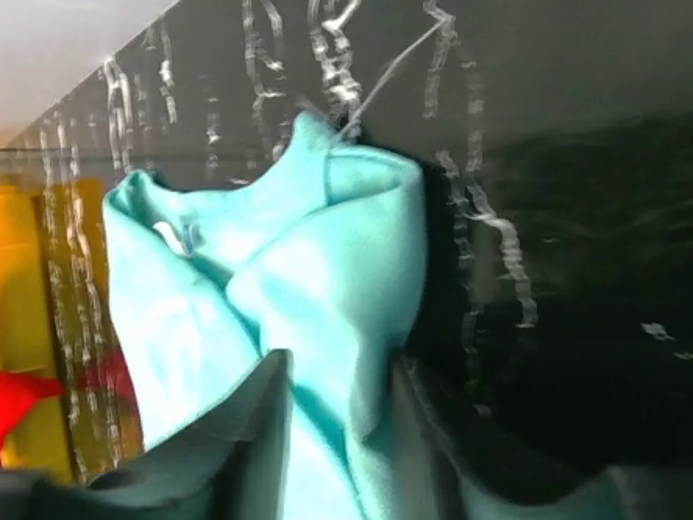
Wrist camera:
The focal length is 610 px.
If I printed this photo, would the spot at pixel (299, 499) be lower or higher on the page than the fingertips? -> lower
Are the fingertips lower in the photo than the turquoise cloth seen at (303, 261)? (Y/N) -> Y
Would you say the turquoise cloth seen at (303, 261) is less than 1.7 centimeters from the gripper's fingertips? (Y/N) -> N
